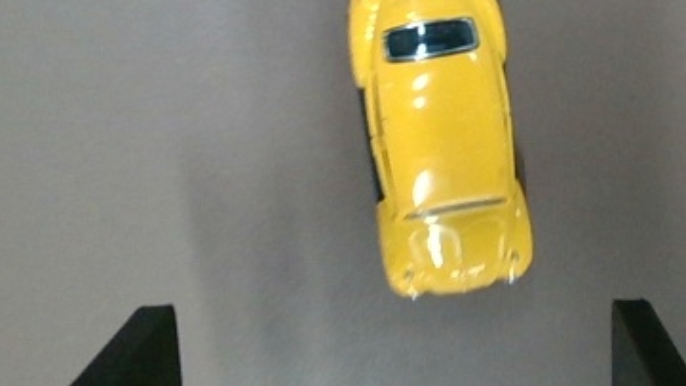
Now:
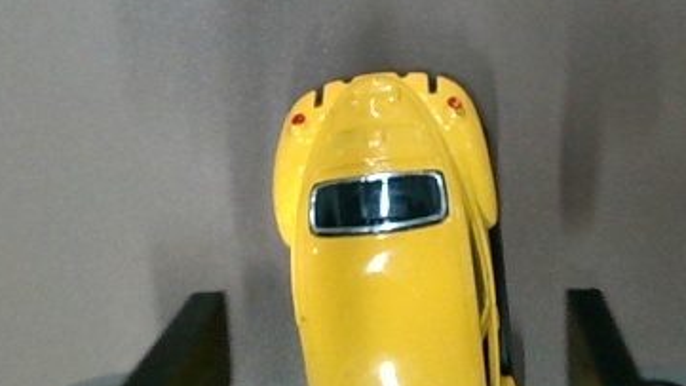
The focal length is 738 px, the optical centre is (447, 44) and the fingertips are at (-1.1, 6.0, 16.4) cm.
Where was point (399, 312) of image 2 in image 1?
[445, 113]
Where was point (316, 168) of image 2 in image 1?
[383, 20]
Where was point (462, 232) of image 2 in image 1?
[487, 57]
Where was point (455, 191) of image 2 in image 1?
[480, 31]
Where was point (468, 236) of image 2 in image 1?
[491, 60]
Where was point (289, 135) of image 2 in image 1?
[358, 2]
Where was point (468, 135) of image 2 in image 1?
out of view
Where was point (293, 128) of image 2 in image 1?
out of view
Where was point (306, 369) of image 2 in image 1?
[374, 167]
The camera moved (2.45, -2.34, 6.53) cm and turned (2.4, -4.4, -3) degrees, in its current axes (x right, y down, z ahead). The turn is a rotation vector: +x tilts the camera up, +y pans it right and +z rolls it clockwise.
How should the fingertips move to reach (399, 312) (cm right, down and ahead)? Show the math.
Match in image 1: (445, 113)
Lens distortion: small
Corrected for the turn = (445, 113) rotated by (-2.4, 4.4, 3) degrees = (497, 146)
Parallax in y = 146 − 312 = -166 px
Pixels from centre = 146 − 44 = 102 px
Depth = (focal length × move down − pixels from centre × move ahead) ÷ parallax = (738 × (-2.34) − 102 × 6.53) ÷ (-166) = (-1726.92 − 666.06) ÷ (-166) = -2392.98 ÷ (-166) = 14.4 cm
Right of the camera = (x − centre x) × depth ÷ focal length = (399 − 447) × 14.4 ÷ 738 = -0.9 cm
Down from the camera = (y − centre y) × depth ÷ focal length = (312 − 44) × 14.4 ÷ 738 = 5.2 cm
From the fingertips = (right, down, depth) − fingertips = (-0.9, 5.2, 14.4) − (-1.1, 6.0, 16.4) = (0.2, -0.8, -2.0) cm
Would closing now pinch that exact spot? yes
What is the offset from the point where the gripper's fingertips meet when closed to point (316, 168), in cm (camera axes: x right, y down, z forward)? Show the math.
Match in image 1: (383, 20)
Lens distortion: small
Corrected for the turn = (383, 20) rotated by (-2.4, 4.4, 3) degrees = (440, 49)
Parallax in x = 440 − 316 = 124 px
Pixels from centre = 440 − 447 = -7 px
Depth = (focal length × move right − pixels from centre × move ahead) ÷ parallax = (738 × 2.45 − (-7) × 6.53) ÷ 124 = (1808.1 − (-45.71)) ÷ 124 = 1853.81 ÷ 124 = 15.0 cm
Right of the camera = (x − centre x) × depth ÷ focal length = (316 − 447) × 15.0 ÷ 738 = -2.7 cm
Down from the camera = (y − centre y) × depth ÷ focal length = (168 − 44) × 15.0 ÷ 738 = 2.5 cm
From the fingertips = (right, down, depth) − fingertips = (-2.7, 2.5, 15.0) − (-1.1, 6.0, 16.4) = (-1.6, -3.5, -1.4) cm
Would closing now pinch that exact spot? no
